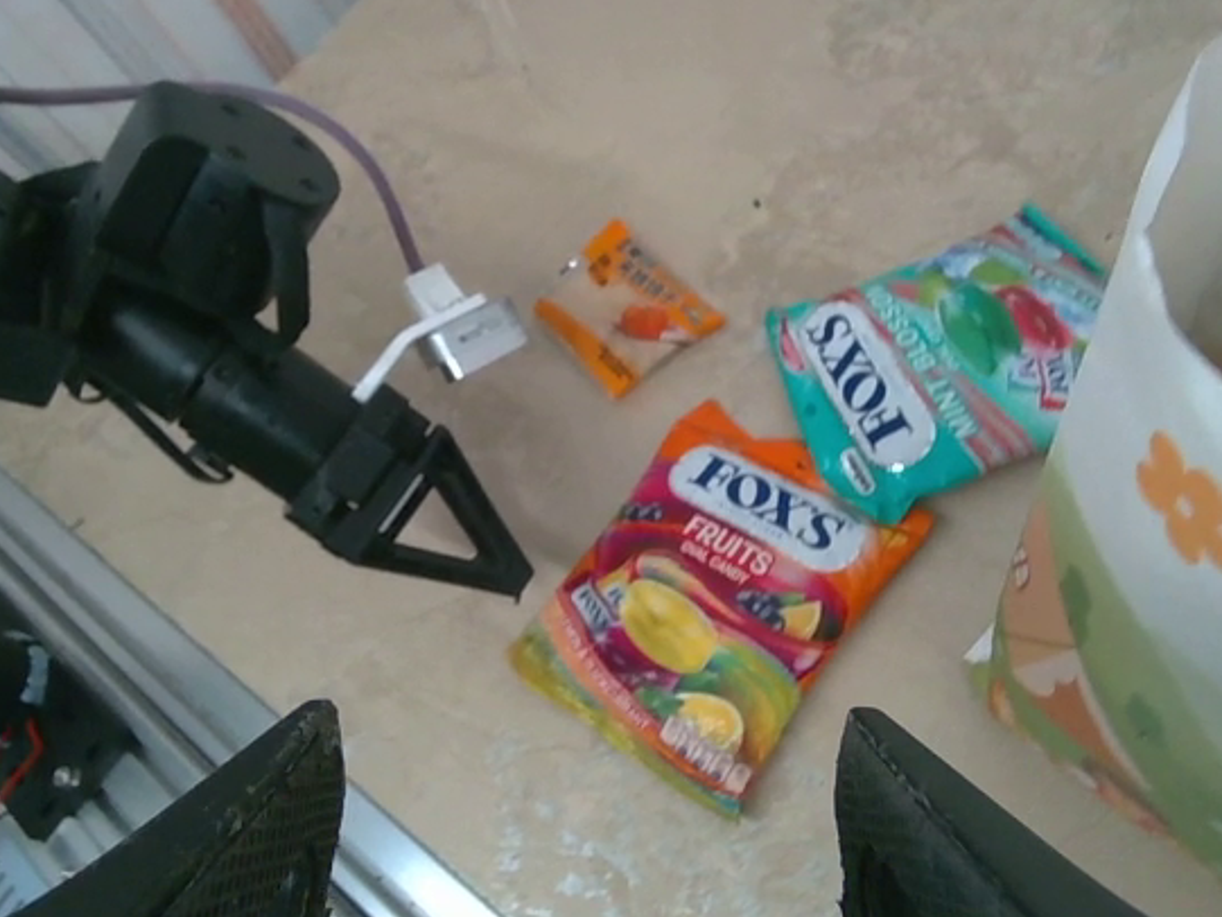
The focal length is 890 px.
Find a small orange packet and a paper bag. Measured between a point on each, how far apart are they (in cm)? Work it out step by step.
Small orange packet: pixel (622, 310), depth ~ 50.8 cm
Paper bag: pixel (1148, 642), depth ~ 18.4 cm
Offset across the image ~ 15.3 cm
Depth offset = 50.8 - 18.4 = 32.4 cm
Distance = sqrt(offset across the image**2 + depth offset**2) = sqrt(15.3**2 + 32.4**2) = 35.8 cm
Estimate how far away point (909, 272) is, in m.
0.440
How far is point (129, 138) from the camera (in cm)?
29.9
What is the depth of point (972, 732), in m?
0.359
